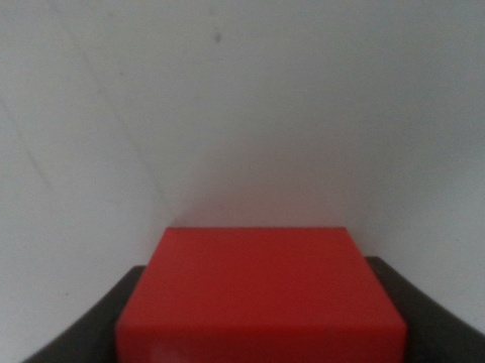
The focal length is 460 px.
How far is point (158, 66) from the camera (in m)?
0.12
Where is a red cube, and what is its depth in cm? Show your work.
Location: (257, 295)
Opposite edges: (132, 295), (386, 295)
Size in pixels = 386 - 132 = 254 px
Actual size: about 5.3 cm
Distance = focal length * actual size / size in pixels = 460 * 5.3 / 254 = 9.6 cm
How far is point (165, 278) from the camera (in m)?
0.10
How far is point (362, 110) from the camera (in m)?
0.12
